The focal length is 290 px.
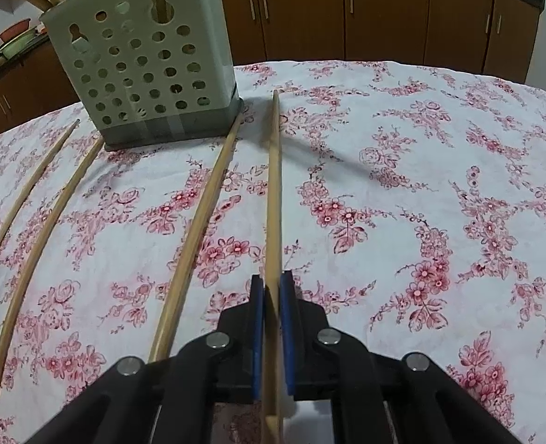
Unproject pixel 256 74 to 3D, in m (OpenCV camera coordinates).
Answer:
(-0.018, -0.159, 0.282)

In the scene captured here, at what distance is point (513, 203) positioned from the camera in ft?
0.479

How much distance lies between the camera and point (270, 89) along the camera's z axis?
0.258m

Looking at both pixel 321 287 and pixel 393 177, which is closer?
pixel 321 287

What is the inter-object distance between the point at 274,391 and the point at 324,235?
0.268ft

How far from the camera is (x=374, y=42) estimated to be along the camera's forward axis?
3.630 feet

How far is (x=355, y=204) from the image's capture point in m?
0.160

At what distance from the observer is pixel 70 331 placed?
12.3cm

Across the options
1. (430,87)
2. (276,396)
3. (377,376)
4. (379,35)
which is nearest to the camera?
(377,376)

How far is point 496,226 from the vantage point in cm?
13.7

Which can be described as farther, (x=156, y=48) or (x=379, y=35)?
(x=379, y=35)

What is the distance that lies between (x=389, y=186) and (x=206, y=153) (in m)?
0.130

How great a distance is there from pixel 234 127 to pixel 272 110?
0.136 feet

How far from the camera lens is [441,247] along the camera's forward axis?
13.5 centimetres

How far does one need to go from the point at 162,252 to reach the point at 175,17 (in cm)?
14.6

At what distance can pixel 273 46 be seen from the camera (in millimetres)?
1167

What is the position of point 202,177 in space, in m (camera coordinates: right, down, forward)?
(-0.047, -0.030, 0.188)

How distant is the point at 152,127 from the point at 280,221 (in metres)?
0.139

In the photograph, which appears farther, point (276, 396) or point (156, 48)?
point (156, 48)

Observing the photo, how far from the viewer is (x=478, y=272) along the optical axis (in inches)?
4.80

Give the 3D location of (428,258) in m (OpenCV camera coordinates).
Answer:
(0.080, 0.020, 0.132)

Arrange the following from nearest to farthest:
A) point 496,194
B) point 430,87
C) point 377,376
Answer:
point 377,376 < point 496,194 < point 430,87

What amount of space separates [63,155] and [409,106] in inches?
13.77
